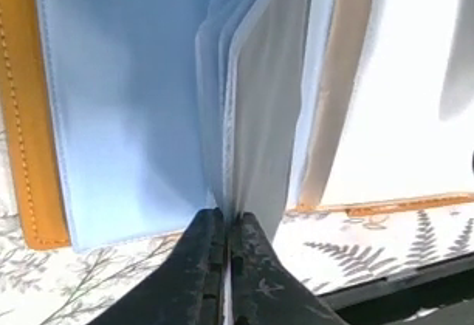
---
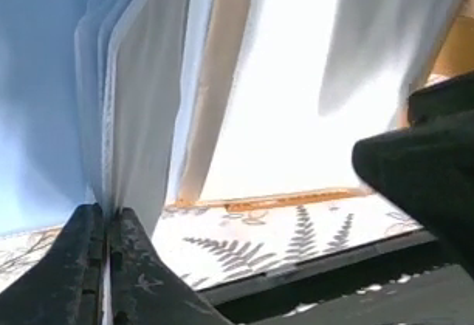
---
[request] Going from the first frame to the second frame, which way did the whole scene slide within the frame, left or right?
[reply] Left
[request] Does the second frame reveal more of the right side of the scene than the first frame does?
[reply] Yes
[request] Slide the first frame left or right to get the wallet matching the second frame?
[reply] Left
